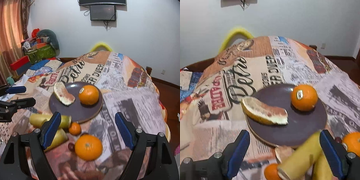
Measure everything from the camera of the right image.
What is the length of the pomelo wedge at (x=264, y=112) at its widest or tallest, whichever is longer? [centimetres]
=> 11.2 cm
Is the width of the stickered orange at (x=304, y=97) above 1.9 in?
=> yes
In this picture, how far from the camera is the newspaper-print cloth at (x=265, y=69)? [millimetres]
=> 441 mm
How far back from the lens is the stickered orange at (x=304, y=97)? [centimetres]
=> 26.3 cm
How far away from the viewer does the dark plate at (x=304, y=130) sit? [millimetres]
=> 257 mm
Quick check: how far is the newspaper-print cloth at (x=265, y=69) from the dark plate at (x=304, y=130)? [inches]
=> 11.4 in
